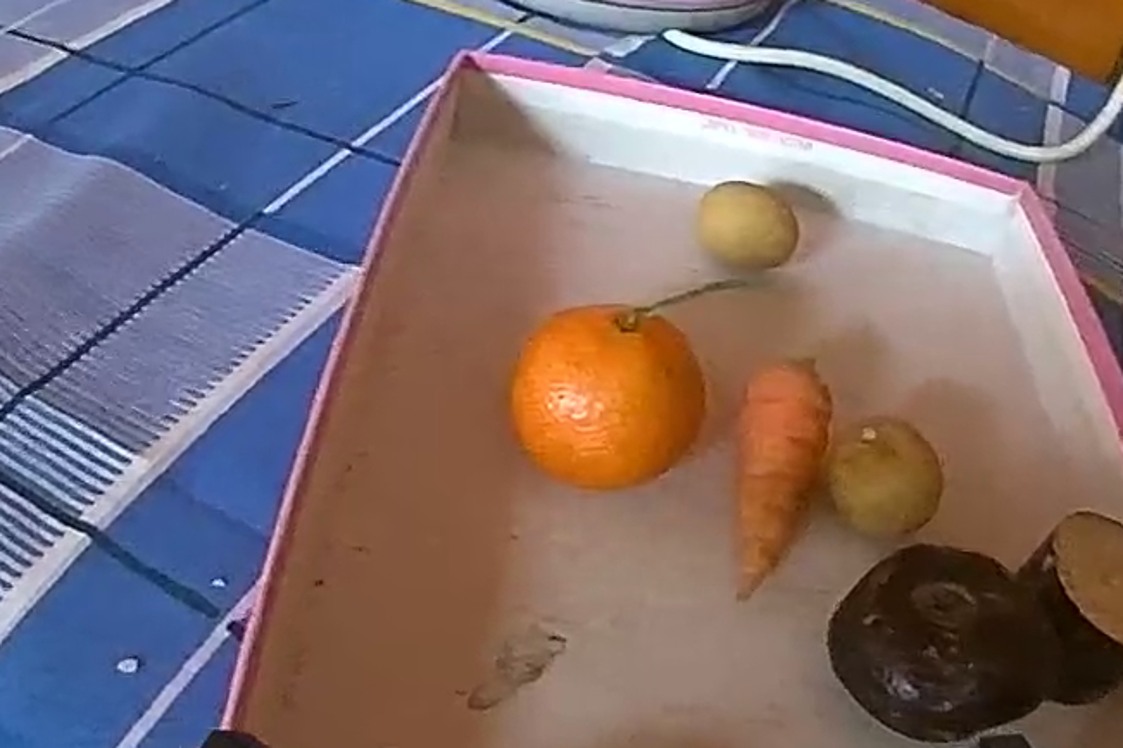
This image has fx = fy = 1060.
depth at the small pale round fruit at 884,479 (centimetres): 22
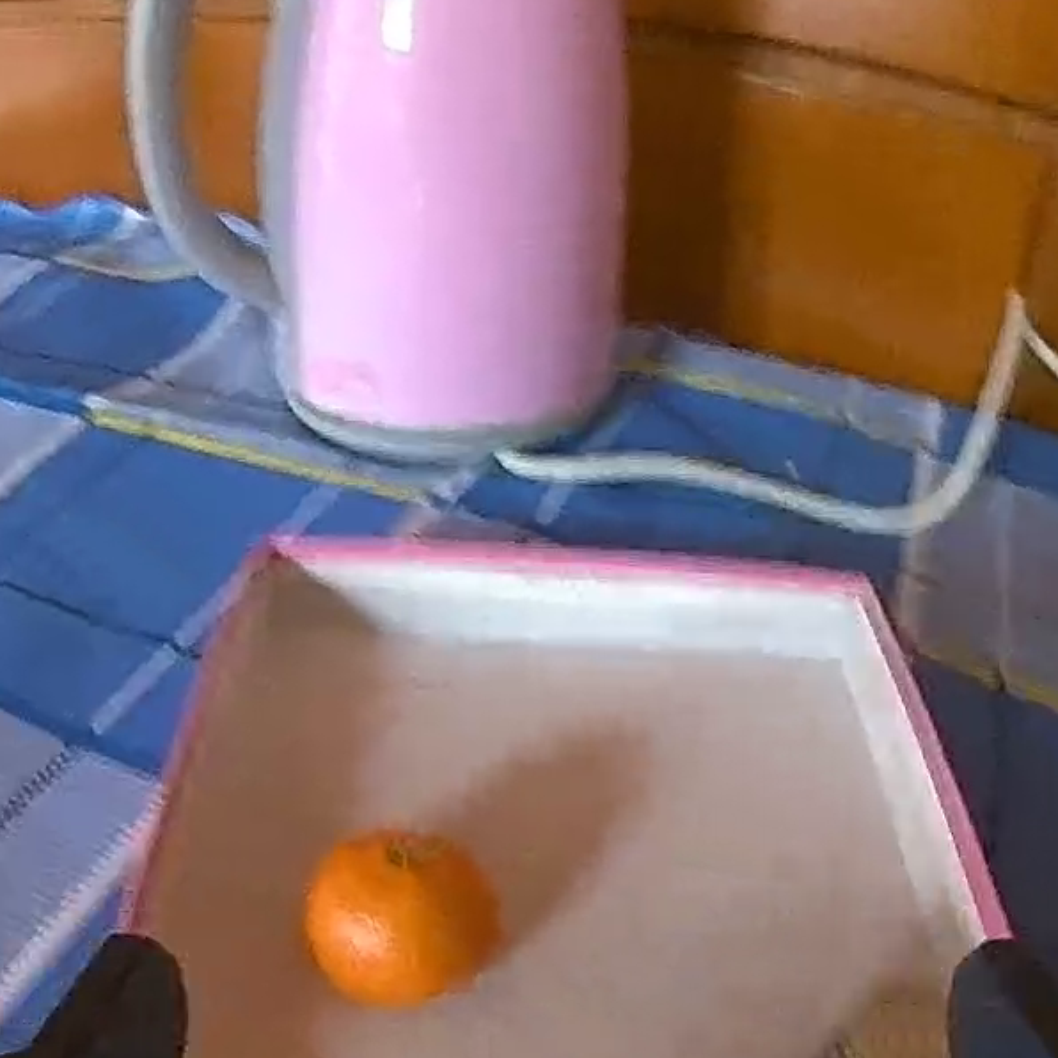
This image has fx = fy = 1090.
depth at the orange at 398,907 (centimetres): 21
